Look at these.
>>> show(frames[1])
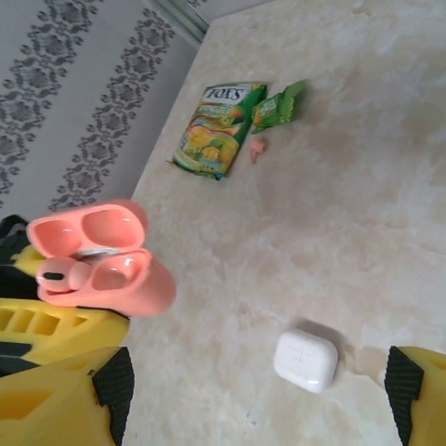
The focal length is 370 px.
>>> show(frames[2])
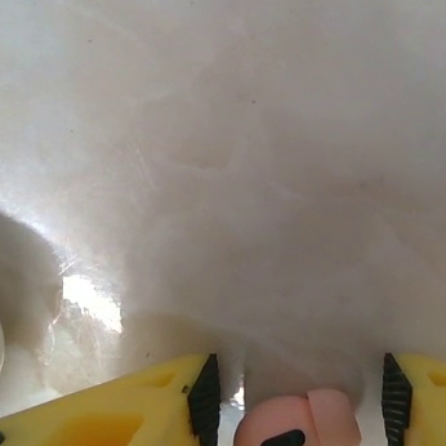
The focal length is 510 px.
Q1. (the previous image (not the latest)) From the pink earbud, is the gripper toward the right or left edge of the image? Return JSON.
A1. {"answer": "right"}

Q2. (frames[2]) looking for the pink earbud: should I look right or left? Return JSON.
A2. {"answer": "right"}

